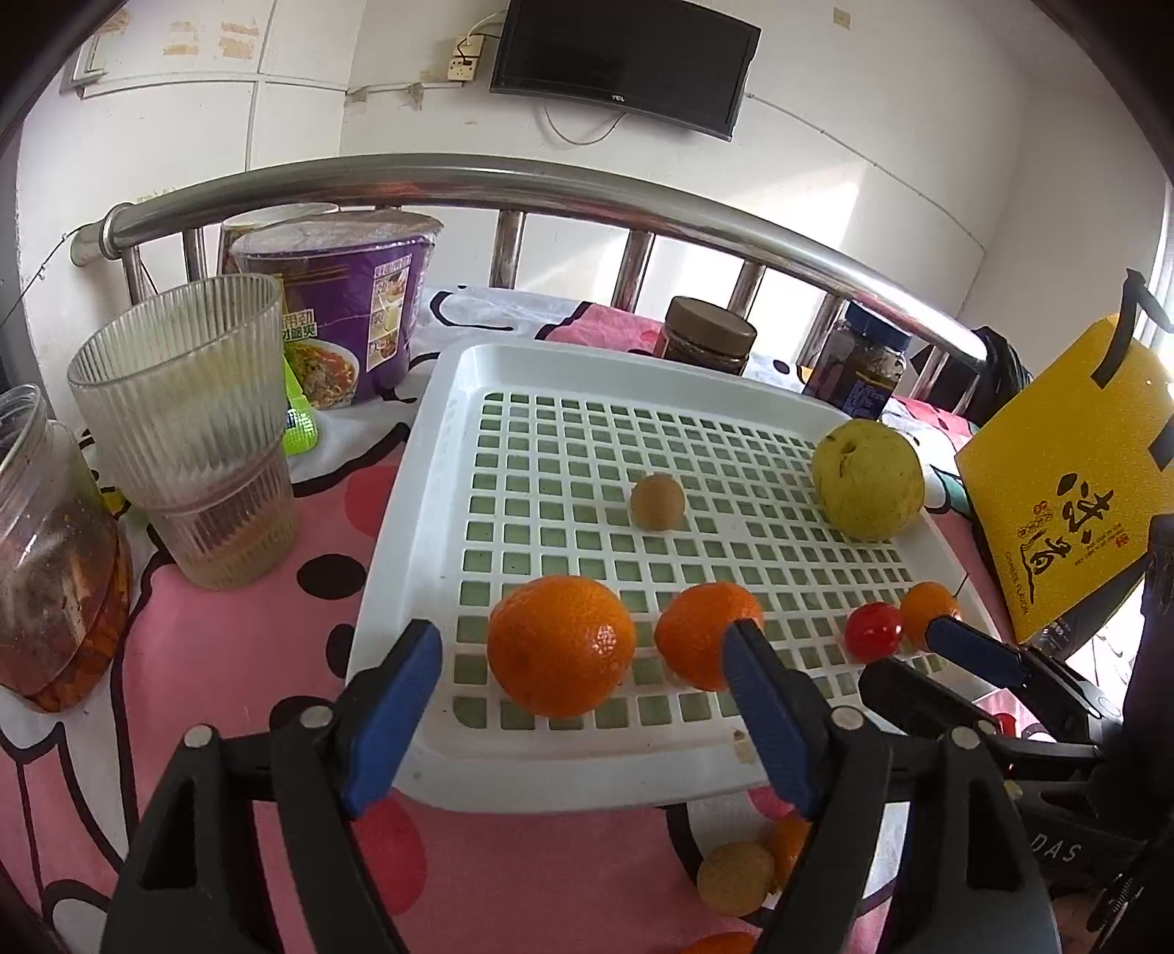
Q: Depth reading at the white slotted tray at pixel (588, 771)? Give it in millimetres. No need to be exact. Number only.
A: 101
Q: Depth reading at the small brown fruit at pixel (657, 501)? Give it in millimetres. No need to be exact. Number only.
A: 196
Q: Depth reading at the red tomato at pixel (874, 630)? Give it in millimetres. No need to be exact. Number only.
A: 159
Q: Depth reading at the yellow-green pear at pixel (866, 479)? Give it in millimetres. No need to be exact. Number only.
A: 204
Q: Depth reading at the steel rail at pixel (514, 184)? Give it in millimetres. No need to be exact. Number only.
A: 362
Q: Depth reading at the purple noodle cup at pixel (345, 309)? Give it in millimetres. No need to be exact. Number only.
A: 196
